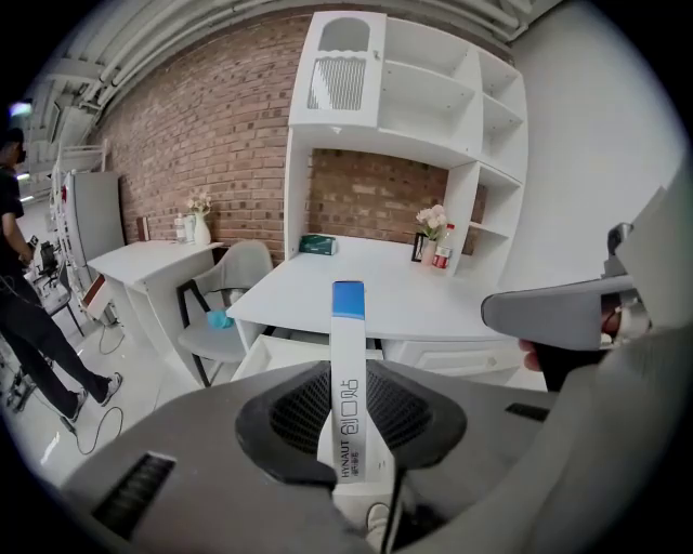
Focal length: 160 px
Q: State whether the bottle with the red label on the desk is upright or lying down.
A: Upright
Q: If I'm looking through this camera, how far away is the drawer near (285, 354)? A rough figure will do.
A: 17 inches.
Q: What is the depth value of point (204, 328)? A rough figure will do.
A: 25 inches.
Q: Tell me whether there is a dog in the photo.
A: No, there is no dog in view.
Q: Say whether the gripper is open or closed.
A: Closed on a narrow box
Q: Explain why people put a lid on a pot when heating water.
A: A lid traps heat and steam, so the water boils sooner.
